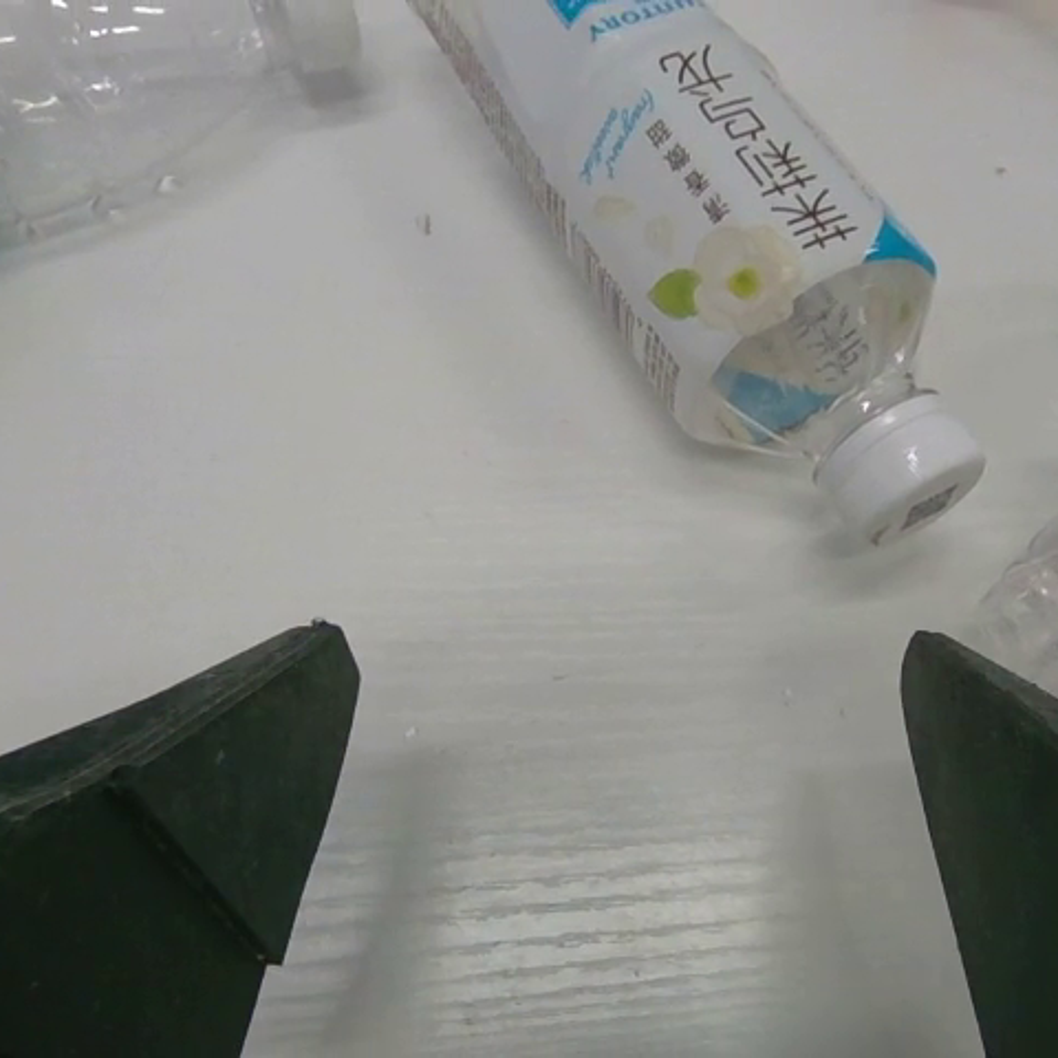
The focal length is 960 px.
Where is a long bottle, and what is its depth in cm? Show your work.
Position in the image: (754, 265)
Endpoints: (605, 304), (836, 150)
Size in pixels = √((836 - 605)² + (304 - 150)²) = 278 px
True size ≈ 5.7 cm
Depth = focal length · true size / size in pixels = 960 · 5.7 / 278 = 19.7 cm
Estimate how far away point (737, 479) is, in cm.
22.4
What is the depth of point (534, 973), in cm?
17.3
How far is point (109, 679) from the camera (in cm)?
19.3
